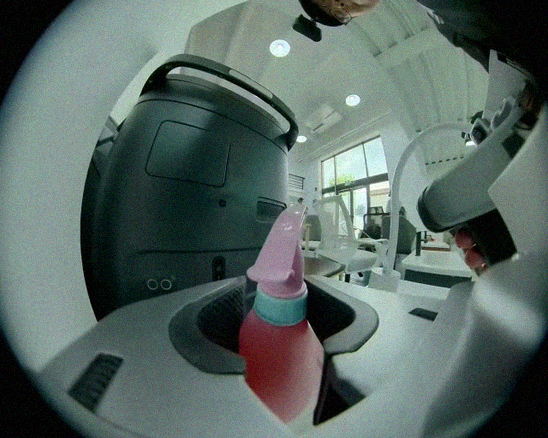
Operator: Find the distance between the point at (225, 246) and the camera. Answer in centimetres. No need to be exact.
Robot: 27 centimetres.
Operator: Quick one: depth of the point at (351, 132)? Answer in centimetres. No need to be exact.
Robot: 420 centimetres.
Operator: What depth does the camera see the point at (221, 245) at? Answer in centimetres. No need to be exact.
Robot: 27 centimetres.
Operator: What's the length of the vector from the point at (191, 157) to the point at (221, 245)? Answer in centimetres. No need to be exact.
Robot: 19 centimetres.
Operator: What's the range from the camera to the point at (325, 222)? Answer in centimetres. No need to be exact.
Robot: 117 centimetres.
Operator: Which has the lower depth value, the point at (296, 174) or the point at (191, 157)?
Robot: The point at (191, 157).
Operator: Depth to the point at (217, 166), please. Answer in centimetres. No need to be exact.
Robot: 25 centimetres.
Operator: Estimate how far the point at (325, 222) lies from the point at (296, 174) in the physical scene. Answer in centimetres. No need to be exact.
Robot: 604 centimetres.
